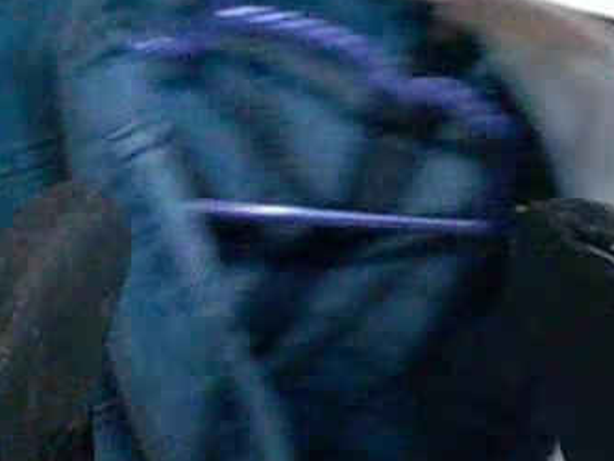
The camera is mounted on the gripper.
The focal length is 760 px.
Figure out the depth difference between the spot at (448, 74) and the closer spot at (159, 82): about 46 millimeters
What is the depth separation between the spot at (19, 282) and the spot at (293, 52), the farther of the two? about 193 millimeters
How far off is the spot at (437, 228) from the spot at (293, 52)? about 85 millimeters
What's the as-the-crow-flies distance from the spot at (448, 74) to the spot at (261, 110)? about 75 millimeters
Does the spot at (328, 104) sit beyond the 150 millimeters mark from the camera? yes
